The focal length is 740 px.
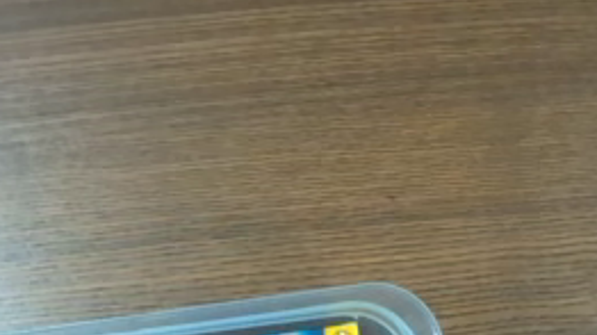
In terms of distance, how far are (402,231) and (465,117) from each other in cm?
5.8

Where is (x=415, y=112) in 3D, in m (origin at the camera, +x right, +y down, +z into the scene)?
(0.052, -0.024, 0.321)

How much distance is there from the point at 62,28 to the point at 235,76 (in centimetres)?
8.1

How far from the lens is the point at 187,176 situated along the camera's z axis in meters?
0.324

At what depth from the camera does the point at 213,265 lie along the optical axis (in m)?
0.315

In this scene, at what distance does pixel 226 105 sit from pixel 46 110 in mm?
78

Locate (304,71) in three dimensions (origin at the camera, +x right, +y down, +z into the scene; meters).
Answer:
(0.003, -0.042, 0.330)

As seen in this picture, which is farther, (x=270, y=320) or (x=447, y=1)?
(x=447, y=1)

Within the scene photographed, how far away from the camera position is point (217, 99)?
1.085 feet

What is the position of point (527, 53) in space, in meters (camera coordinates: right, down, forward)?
(0.103, -0.051, 0.322)

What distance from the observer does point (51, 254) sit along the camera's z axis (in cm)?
32.3

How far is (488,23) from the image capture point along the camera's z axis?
32.6 centimetres

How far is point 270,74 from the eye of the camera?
13.03 inches

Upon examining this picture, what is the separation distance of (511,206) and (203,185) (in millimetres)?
132

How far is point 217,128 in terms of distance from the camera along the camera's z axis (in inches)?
12.91

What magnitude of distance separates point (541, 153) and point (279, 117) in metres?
0.115

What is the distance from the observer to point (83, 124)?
33.4 centimetres

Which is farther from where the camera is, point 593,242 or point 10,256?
point 10,256

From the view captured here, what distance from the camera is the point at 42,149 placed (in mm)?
333

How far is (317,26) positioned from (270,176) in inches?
2.82
